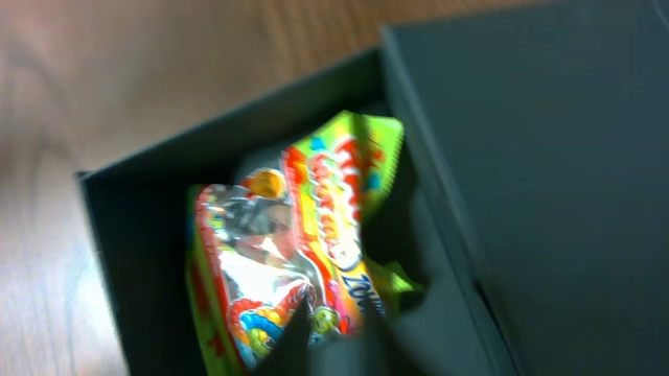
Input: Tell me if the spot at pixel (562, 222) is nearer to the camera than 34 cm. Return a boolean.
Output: True
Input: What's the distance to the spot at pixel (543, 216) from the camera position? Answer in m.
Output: The depth is 0.15 m.
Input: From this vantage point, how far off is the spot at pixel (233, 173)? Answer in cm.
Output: I'd estimate 25 cm.
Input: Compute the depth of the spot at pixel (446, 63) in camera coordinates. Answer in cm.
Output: Approximately 16 cm.
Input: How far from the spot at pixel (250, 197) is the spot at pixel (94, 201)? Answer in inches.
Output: Estimated: 3 in.
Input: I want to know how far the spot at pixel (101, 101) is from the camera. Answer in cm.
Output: Roughly 28 cm from the viewpoint.
